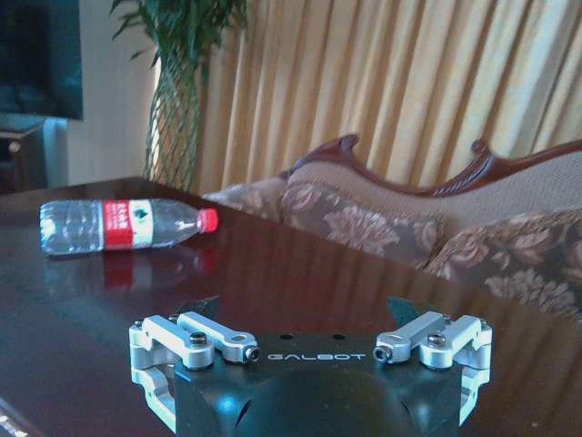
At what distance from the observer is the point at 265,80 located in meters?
2.404

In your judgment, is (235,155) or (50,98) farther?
(235,155)

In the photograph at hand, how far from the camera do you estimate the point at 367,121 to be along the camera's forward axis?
219.4 centimetres

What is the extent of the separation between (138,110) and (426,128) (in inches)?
82.55

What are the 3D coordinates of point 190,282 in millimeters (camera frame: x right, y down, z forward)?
(-109, 70, 402)

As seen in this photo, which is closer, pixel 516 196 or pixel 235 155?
pixel 516 196

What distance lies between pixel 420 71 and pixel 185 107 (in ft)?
4.373

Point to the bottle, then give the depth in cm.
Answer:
[124, 224], 42.4 cm

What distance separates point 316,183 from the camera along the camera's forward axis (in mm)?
1619

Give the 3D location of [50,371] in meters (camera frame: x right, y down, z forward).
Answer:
(-0.179, 0.115, 0.267)

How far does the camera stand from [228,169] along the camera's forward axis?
2.666 m

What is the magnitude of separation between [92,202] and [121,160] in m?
2.615

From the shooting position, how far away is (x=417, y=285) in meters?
0.469

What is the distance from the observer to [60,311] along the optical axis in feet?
1.080

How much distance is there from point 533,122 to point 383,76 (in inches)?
32.66

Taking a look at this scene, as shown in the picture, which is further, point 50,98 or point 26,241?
point 50,98

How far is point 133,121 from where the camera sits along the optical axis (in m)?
2.732

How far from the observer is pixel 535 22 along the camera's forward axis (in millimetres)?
1689
